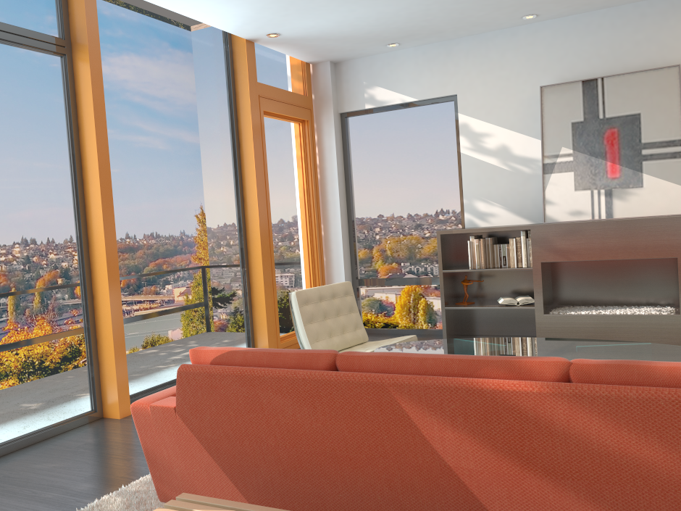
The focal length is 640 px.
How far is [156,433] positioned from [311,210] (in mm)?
4935

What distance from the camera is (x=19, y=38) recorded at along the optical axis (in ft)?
13.8

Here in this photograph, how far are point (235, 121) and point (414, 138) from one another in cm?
202

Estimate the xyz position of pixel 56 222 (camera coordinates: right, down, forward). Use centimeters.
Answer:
(-197, -23, 445)

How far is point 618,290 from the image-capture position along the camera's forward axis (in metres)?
5.59

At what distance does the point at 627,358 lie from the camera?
348cm

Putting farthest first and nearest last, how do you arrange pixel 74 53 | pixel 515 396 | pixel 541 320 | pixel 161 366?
1. pixel 541 320
2. pixel 161 366
3. pixel 74 53
4. pixel 515 396

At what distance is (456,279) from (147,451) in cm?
456

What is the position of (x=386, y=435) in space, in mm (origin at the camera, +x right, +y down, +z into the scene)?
(149, 583, 2081)

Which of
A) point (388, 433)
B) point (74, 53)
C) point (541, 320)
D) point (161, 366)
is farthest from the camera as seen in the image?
point (541, 320)

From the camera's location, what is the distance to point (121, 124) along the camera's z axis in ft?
16.5

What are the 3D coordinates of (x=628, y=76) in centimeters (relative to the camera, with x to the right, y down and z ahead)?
(264, -164, 590)

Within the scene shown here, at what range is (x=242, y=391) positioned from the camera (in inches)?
90.8

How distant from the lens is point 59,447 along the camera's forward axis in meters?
4.09

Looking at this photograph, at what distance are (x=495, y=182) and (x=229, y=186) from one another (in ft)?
8.94

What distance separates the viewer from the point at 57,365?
4.41 m

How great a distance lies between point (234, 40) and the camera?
20.6ft

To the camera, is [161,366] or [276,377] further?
[161,366]

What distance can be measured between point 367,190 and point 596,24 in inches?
113

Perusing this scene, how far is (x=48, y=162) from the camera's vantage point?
4.41 m

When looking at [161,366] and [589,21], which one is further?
[589,21]

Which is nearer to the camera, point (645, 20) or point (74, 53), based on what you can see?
point (74, 53)

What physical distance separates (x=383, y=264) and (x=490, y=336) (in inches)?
58.9
